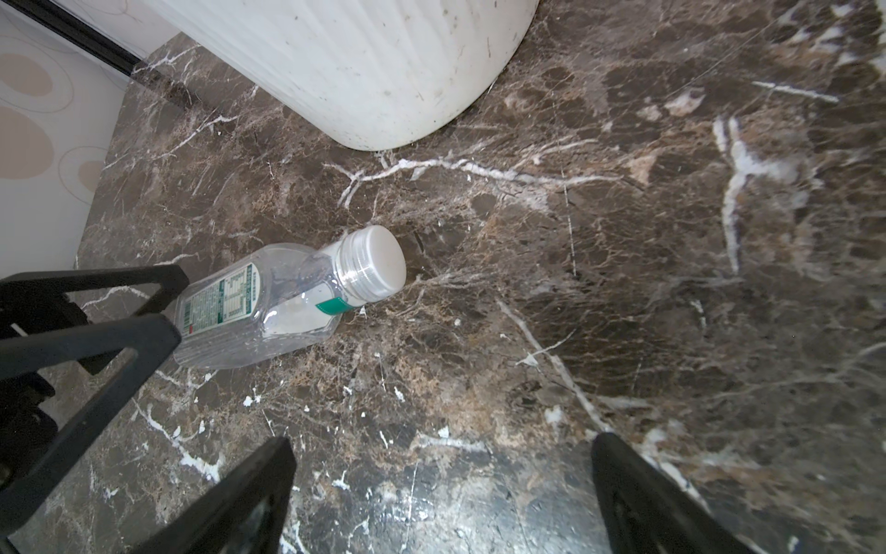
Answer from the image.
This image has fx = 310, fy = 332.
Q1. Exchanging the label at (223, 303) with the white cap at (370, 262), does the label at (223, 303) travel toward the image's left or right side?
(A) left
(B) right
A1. B

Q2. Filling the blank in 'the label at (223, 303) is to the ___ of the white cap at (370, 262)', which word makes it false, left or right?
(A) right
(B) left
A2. A

